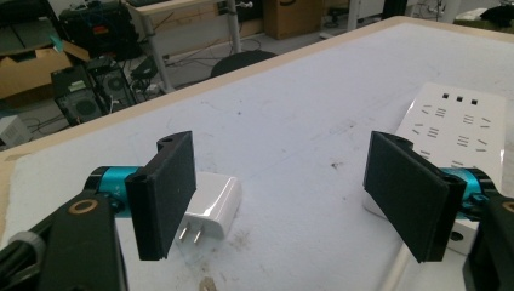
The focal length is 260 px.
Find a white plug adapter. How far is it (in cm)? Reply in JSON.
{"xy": [215, 203], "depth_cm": 21.4}
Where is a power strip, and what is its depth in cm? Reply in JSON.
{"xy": [452, 125], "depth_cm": 26.3}
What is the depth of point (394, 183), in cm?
8.7
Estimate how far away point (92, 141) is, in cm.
34.3
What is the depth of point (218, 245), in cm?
21.4
